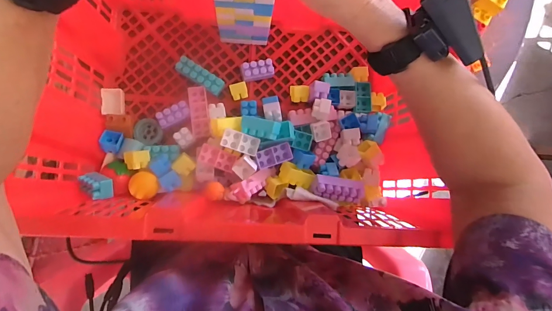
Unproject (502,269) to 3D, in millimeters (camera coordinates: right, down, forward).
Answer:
(175, 88, 251)

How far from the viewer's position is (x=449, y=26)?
260mm

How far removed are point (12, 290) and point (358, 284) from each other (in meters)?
0.286

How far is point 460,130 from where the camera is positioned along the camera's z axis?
286mm

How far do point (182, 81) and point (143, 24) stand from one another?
0.350ft

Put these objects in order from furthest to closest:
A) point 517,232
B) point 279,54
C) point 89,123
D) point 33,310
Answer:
point 279,54 > point 89,123 > point 517,232 > point 33,310

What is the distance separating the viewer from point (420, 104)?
11.79 inches

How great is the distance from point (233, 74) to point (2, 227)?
341 millimetres

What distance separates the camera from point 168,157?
0.438 meters

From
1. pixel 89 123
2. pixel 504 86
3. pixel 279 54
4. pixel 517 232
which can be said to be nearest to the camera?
pixel 517 232

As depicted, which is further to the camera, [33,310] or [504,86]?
[504,86]

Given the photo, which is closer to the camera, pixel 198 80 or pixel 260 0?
pixel 260 0

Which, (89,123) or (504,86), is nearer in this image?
(89,123)

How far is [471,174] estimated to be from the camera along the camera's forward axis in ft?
0.979

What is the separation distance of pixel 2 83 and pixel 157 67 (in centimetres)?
32.6

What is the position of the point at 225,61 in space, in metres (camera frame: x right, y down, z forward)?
(-0.076, -0.142, 0.486)

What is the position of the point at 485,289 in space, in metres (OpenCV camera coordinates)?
(0.161, 0.103, 0.249)

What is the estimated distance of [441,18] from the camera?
0.259 meters

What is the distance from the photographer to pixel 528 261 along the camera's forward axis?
0.246 metres

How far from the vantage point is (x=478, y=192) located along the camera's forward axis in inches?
11.73

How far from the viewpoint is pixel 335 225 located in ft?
1.058

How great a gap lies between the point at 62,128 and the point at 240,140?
0.211 metres

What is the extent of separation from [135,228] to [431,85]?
30.8cm
